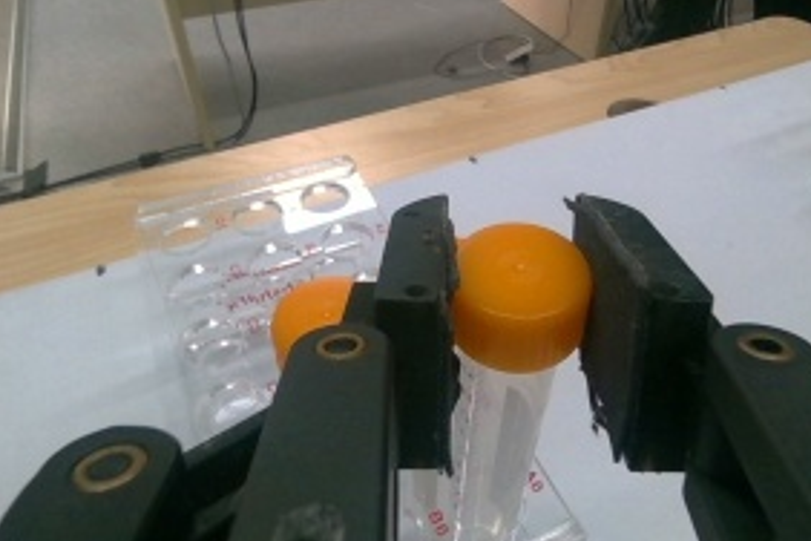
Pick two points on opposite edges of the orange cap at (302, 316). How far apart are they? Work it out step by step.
Real size ≈ 1.7 cm
Edges: (275, 338), (349, 279)
Apparent size = √((349 − 275)² + (338 − 279)²) = 95 px
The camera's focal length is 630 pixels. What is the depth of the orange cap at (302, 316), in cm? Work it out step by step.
Depth = focal length × real size ÷ apparent size = 630 × 1.7 ÷ 95 = 11.3 cm
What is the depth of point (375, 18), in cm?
214.8
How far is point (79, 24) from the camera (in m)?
2.076
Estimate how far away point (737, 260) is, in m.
0.302
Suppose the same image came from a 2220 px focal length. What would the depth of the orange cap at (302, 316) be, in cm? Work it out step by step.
Depth = focal length × real size ÷ apparent size = 2220 × 1.7 ÷ 95 = 39.7 cm
